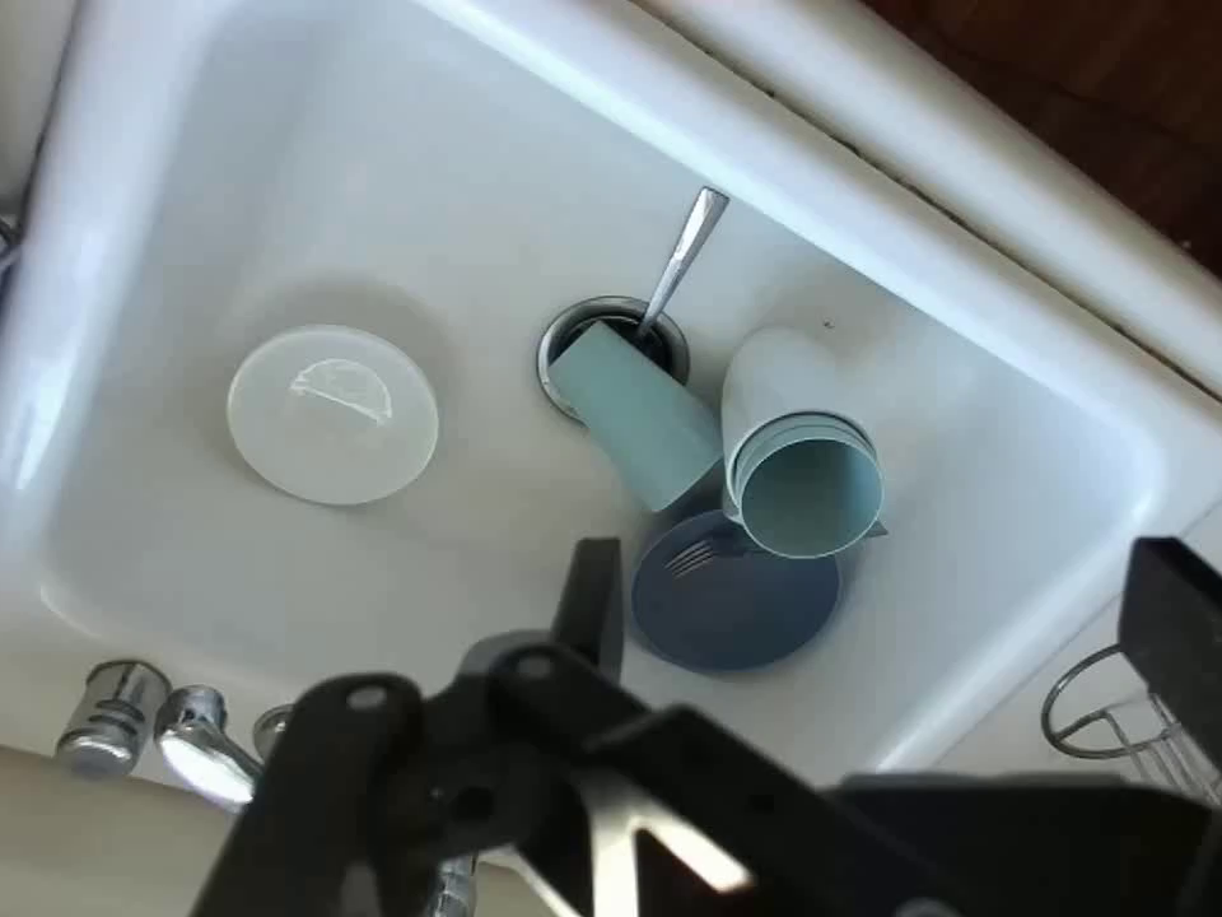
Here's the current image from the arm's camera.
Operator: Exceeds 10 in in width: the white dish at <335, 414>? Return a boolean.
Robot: false
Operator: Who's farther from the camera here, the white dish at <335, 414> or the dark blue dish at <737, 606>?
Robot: dark blue dish
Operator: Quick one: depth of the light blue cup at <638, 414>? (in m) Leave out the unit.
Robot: 0.657
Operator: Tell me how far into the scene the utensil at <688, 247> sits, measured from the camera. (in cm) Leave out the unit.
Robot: 64.7
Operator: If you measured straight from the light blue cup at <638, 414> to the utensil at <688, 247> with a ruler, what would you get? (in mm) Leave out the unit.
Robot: 121
